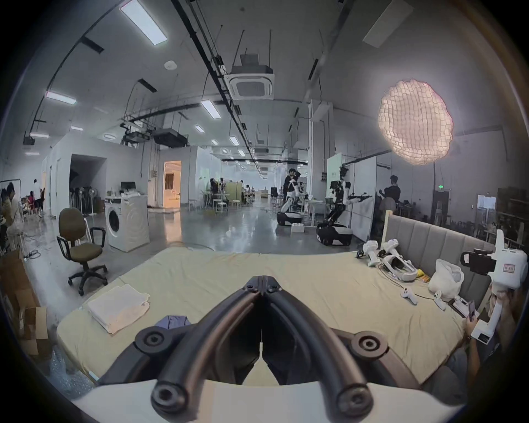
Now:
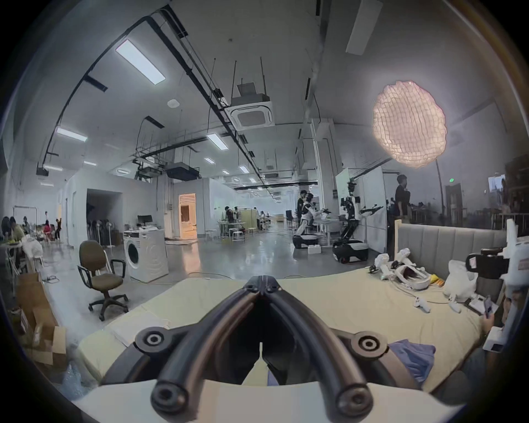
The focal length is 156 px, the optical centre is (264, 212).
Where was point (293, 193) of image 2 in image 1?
[280, 170]
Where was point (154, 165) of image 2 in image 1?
[142, 130]
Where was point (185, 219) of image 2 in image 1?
[169, 187]
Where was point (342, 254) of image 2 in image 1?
[326, 236]
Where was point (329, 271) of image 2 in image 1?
[311, 251]
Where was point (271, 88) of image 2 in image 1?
[275, 62]
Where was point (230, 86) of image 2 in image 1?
[233, 55]
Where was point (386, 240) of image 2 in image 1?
[370, 229]
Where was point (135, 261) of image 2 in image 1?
[116, 229]
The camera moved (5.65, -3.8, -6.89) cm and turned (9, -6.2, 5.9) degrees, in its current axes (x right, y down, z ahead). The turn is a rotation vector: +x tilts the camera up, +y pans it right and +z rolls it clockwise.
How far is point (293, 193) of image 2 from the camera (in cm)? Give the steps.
In image 1: (280, 170)
Lens distortion: small
Corrected for the turn = (280, 170) rotated by (-9, 6.2, -5.9) degrees = (293, 193)
Parallax in x = 293 - 293 = 0 px, too small to triangulate
Estimated depth: about 777.7 cm
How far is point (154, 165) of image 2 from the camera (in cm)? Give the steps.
In image 1: (142, 130)
Lens distortion: too large to triangulate
Estimated depth: about 596.2 cm
